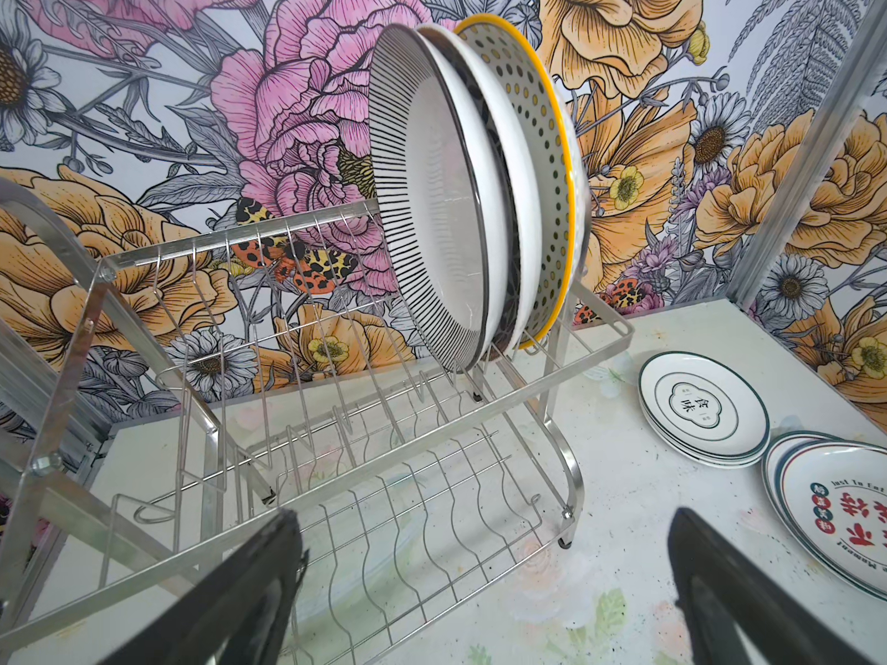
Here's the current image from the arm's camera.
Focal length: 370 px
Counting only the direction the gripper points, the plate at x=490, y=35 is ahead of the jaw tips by 190 millimetres.
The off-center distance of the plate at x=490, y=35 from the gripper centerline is 6 millimetres to the right.
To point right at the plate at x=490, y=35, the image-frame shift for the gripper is up.
